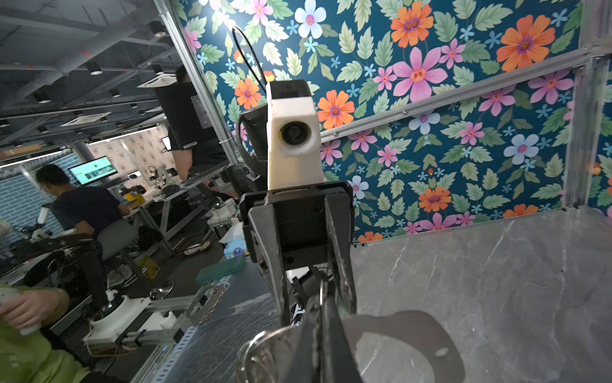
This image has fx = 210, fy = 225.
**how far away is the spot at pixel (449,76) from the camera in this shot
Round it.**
60 centimeters.

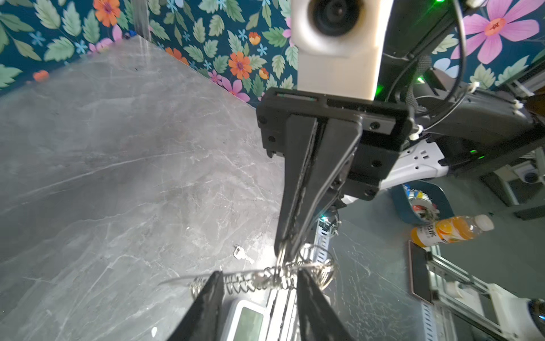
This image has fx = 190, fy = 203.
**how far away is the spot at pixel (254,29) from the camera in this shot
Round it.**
58 centimeters.

